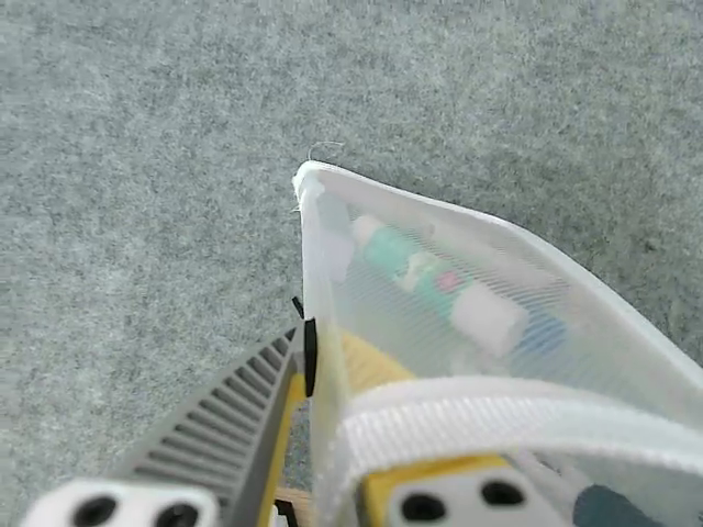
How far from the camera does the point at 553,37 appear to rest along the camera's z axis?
278 millimetres

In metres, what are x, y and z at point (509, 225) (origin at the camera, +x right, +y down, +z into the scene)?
(0.094, -0.018, 0.278)

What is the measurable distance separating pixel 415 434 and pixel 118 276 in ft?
0.684

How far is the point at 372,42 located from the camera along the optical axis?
0.868 ft

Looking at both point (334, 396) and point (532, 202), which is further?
point (532, 202)

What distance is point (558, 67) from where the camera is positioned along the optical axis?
0.279 metres

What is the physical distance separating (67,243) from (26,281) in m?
0.027

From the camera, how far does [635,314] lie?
0.897 ft

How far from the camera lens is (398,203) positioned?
0.263m

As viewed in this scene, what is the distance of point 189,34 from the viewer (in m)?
0.251

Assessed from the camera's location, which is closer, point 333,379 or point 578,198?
point 333,379

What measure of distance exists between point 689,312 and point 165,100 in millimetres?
319

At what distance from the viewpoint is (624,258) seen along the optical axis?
29.0 cm

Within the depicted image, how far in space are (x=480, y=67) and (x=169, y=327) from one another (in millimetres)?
216

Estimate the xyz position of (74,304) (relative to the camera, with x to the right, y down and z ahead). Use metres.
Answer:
(-0.133, 0.023, 0.251)

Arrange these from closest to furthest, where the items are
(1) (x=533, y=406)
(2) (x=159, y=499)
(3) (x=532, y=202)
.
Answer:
(2) (x=159, y=499) → (1) (x=533, y=406) → (3) (x=532, y=202)

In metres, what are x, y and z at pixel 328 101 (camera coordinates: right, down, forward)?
(-0.006, -0.082, 0.263)

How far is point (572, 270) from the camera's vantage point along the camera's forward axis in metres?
0.272

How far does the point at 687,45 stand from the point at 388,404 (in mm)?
312

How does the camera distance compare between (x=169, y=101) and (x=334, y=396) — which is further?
(x=169, y=101)

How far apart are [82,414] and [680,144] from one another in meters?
0.360

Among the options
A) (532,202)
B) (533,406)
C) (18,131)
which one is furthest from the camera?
(532,202)

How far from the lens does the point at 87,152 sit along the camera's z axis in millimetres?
248
